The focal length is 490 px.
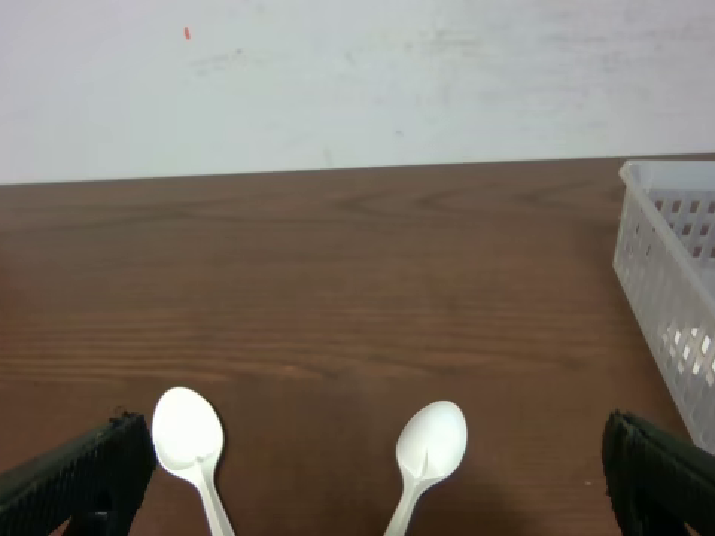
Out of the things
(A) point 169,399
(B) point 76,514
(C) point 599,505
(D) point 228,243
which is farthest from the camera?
(D) point 228,243

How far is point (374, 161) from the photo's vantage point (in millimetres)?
597

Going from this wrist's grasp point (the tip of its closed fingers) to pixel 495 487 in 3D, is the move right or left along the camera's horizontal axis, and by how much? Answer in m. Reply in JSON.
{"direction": "right", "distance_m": 0.072}

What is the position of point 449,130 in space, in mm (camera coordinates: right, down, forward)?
(109, -164, 572)

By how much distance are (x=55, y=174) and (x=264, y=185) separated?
276 mm

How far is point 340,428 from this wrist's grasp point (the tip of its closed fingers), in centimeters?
20.9

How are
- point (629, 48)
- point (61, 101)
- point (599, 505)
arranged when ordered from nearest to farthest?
point (599, 505) → point (629, 48) → point (61, 101)

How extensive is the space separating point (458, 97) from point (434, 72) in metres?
0.041

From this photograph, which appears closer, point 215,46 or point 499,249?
point 499,249

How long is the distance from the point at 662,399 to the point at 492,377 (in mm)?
104

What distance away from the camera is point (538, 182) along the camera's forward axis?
55.0 cm

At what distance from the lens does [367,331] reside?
36.3 centimetres

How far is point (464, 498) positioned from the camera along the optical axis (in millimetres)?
253

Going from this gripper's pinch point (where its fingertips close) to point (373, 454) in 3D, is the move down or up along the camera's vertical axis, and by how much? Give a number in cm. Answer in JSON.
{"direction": "down", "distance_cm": 7.3}

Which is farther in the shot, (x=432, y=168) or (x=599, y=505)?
(x=432, y=168)

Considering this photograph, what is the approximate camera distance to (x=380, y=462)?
273mm

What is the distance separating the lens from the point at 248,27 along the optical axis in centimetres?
51.2

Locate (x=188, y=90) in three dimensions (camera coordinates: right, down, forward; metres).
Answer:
(-0.192, -0.202, 0.553)

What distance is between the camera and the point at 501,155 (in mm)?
590

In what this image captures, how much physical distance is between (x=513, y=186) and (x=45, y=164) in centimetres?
57.4

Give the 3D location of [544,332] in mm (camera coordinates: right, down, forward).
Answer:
(137, 47, 350)

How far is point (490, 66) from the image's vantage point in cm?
52.7

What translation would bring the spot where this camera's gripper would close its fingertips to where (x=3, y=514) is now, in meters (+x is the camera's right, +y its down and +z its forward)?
(-0.046, -0.003, -0.034)

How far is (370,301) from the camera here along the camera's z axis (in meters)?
0.393

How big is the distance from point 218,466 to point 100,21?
483 mm

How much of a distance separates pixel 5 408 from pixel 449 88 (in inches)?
19.64

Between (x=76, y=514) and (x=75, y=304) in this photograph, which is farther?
(x=75, y=304)
